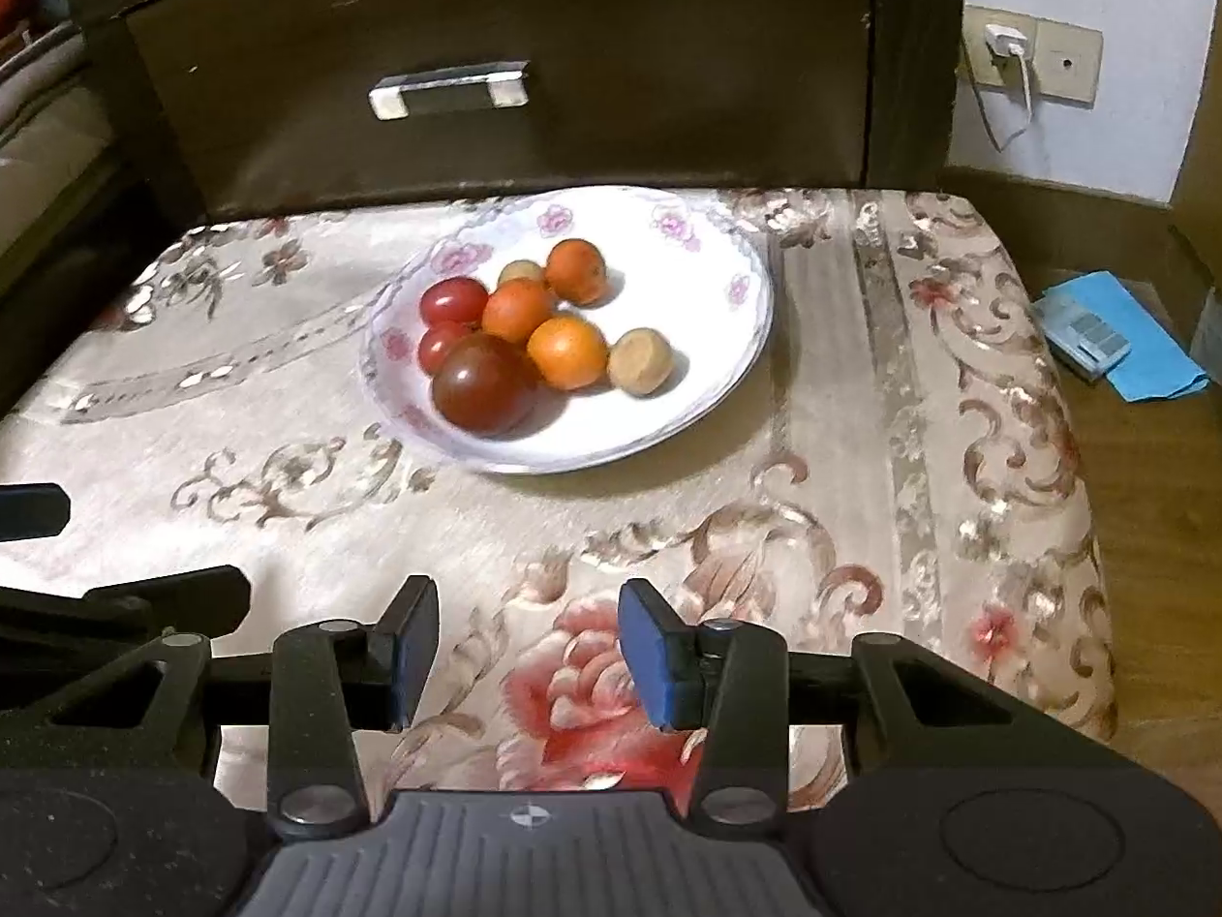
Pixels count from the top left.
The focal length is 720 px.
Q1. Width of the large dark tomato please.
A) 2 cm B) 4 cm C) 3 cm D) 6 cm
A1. B) 4 cm

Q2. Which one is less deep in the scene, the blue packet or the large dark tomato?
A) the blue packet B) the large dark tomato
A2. B) the large dark tomato

